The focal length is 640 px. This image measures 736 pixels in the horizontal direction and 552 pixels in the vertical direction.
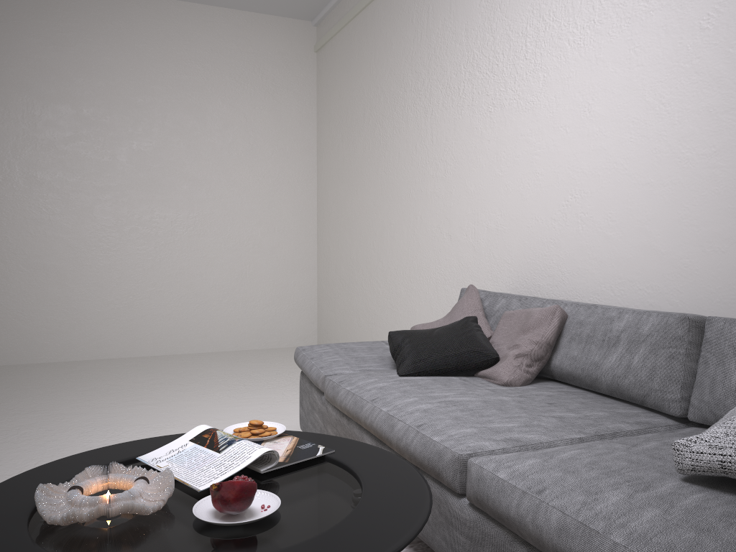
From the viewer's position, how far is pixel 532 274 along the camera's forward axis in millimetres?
3211

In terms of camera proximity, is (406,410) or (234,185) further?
(234,185)

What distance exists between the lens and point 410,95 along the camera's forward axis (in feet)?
14.5

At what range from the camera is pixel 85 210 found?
550 centimetres

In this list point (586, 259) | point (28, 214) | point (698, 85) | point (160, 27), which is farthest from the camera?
point (160, 27)

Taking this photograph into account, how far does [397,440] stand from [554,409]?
1.69 feet

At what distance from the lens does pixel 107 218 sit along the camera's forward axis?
18.3 ft

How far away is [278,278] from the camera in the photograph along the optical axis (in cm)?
624

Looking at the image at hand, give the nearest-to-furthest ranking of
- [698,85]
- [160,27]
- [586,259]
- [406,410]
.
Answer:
[406,410]
[698,85]
[586,259]
[160,27]

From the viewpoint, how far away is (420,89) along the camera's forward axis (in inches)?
169

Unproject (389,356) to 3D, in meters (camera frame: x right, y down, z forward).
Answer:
(-0.02, 0.36, 2.88)

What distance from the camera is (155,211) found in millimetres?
5737

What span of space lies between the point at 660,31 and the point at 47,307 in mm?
5089

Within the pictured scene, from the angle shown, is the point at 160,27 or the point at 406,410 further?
the point at 160,27

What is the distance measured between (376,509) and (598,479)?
0.50 metres

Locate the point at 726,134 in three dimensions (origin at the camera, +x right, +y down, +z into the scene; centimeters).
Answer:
(116, -49, 221)

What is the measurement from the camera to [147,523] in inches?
47.0

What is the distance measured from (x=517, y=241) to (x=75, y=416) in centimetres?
269

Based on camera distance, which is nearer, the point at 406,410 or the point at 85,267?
the point at 406,410

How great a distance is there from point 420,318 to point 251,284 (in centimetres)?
236

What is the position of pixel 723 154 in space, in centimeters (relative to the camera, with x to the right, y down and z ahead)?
(115, -43, 222)

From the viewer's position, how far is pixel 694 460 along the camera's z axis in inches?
52.0

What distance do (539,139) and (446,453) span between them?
1943 millimetres
